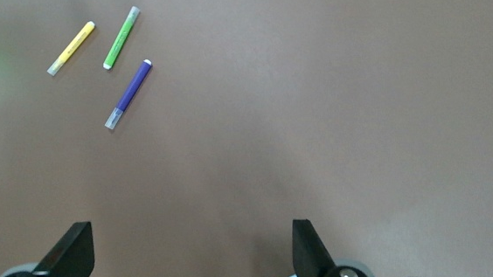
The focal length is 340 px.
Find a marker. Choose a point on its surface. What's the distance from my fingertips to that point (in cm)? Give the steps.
Where the fingertips would meet: pixel (193, 225), depth ≈ 16.4 cm
Marker: pixel (146, 65), depth ≈ 57.6 cm
Forward = object depth − fingertip depth = 57.6 − 16.4 = 41.2 cm
Right of the fingertips ≈ -10.6 cm
Down from the fingertips ≈ -12.2 cm
Distance = √(forward² + right² + down²) = √(41.2² + (-10.6)² + (-12.2)²) = 44.3 cm
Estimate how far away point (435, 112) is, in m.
0.397
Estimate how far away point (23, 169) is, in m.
0.600
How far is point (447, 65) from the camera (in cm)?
41.2
